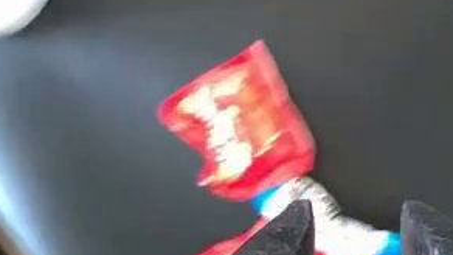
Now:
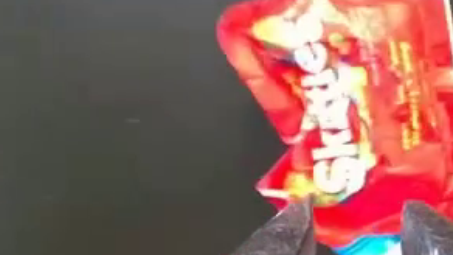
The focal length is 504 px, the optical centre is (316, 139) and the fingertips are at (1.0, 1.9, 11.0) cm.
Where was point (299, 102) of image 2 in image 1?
[206, 136]
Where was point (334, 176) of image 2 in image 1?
[235, 164]
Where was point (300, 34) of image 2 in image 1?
[200, 102]
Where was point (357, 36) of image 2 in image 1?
[228, 92]
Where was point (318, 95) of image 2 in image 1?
[216, 129]
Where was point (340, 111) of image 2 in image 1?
[228, 132]
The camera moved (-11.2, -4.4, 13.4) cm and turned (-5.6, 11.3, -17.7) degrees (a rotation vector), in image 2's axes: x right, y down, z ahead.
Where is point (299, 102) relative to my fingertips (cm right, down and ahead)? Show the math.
Match in image 1: (206, 136)
Lens distortion: small
Without the rotation = (206, 136) rotated by (5.6, -11.3, 17.7) degrees = (110, 33)
Disparity in x = 110 − 299 = -189 px
Pixels from centre = 110 − 316 = -206 px
Depth = (focal length × move right − pixels from centre × move ahead) ÷ disparity = (504 × (-11.2) − (-206) × 13.4) ÷ (-189) = (-5644.8 − (-2760.4)) ÷ (-189) = -2884.4 ÷ (-189) = 15.3 cm
Right of the camera = (x − centre x) × depth ÷ focal length = (299 − 316) × 15.3 ÷ 504 = -0.5 cm
Down from the camera = (y − centre y) × depth ÷ focal length = (102 − 139) × 15.3 ÷ 504 = -1.1 cm
Offset = (right, down, depth) − fingertips = (-0.5, -1.1, 15.3) − (1.0, 1.9, 11.0) = (-1.5, -3.0, 4.3) cm
Is that point where the fingertips would close? no
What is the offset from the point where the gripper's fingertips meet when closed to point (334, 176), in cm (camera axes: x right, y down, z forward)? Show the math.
Match in image 1: (235, 164)
Lens distortion: small
Without the rotation = (235, 164) rotated by (5.6, -11.3, 17.7) degrees = (133, 72)
Disparity in x = 133 − 334 = -201 px
Pixels from centre = 133 − 316 = -183 px
Depth = (focal length × move right − pixels from centre × move ahead) ÷ disparity = (504 × (-11.2) − (-183) × 13.4) ÷ (-201) = (-5644.8 − (-2452.2)) ÷ (-201) = -3192.6 ÷ (-201) = 15.9 cm
Right of the camera = (x − centre x) × depth ÷ focal length = (334 − 316) × 15.9 ÷ 504 = 0.6 cm
Down from the camera = (y − centre y) × depth ÷ focal length = (176 − 139) × 15.9 ÷ 504 = 1.2 cm
Offset = (right, down, depth) − fingertips = (0.6, 1.2, 15.9) − (1.0, 1.9, 11.0) = (-0.4, -0.7, 4.9) cm
Is that point where the fingertips would close? no
